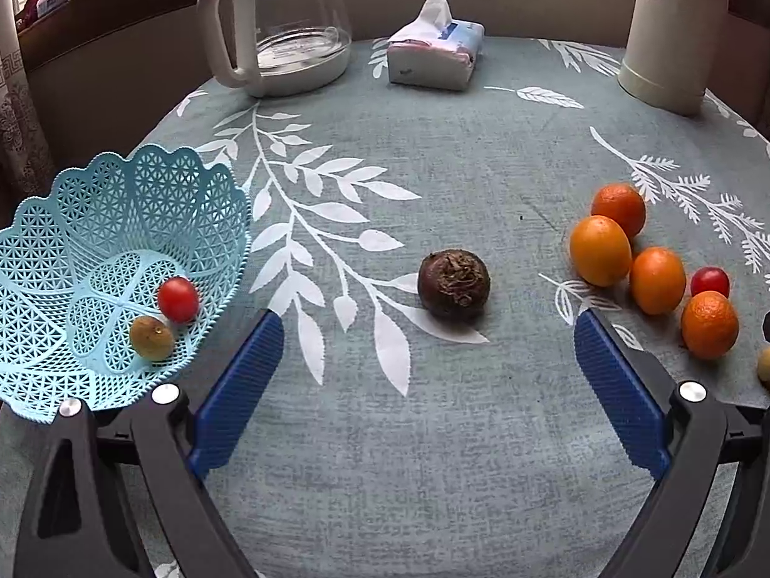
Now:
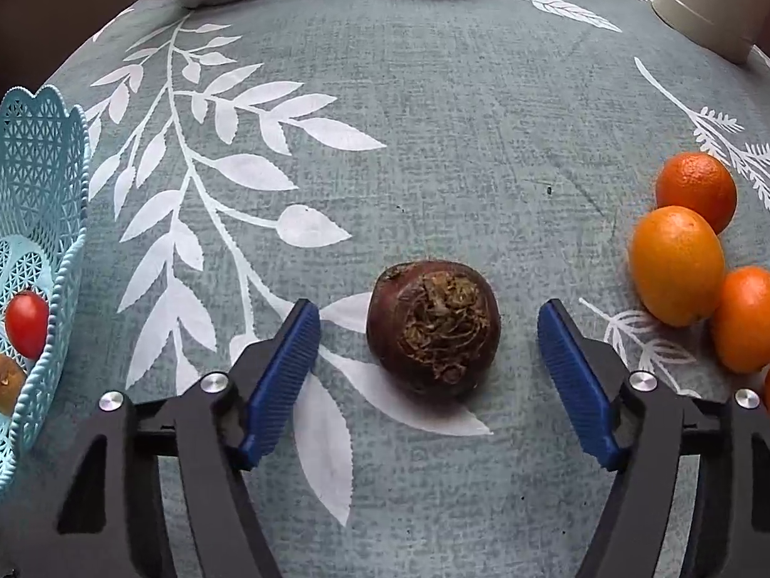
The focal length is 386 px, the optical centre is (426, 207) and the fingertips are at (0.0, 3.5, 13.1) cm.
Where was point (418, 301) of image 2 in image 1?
[445, 264]
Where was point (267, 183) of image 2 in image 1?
[349, 218]
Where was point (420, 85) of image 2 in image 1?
[439, 159]
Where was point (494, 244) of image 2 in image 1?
[487, 247]
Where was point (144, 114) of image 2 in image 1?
[247, 175]
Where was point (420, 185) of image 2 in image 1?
[442, 218]
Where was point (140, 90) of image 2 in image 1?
[238, 158]
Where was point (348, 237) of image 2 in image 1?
[403, 245]
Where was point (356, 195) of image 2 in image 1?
[405, 224]
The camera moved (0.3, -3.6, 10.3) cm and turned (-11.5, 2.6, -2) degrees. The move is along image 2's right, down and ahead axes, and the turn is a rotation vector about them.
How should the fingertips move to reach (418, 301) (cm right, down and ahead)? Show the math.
In image 1: (445, 264)
Lens distortion: small
Corrected for the turn = (445, 264) rotated by (11.5, -2.6, 2) degrees = (427, 186)
Disparity in y = 186 - 301 = -115 px
Pixels from centre = 186 - 207 = -21 px
Depth = (focal length × move down - pixels from centre × move ahead) / disparity = (386 × (-3.6) - (-21) × 10.3) / (-115) = (-1389.6 - (-216.3)) / (-115) = -1173.3 / (-115) = 10.2 cm
Right of the camera = (x - centre x) × depth / focal length = (418 - 426) × 10.2 / 386 = -0.2 cm
Down from the camera = (y - centre y) × depth / focal length = (301 - 207) × 10.2 / 386 = 2.5 cm
Offset = (right, down, depth) - fingertips = (-0.2, 2.5, 10.2) - (0.0, 3.5, 13.1) = (-0.2, -1.0, -2.9) cm
Is that point where the fingertips would close? maybe
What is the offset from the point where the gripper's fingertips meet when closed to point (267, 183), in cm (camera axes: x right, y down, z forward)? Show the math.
In image 1: (349, 218)
Lens distortion: too large to triangulate
Depth by eye ≈ 15.1 cm
Right of the camera ≈ -6.6 cm
Down from the camera ≈ -1.0 cm
Offset = (right, down, depth) - fingertips = (-6.6, -1.0, 15.1) - (0.0, 3.5, 13.1) = (-6.6, -4.5, 2.0) cm
Is that point where the fingertips would close? no
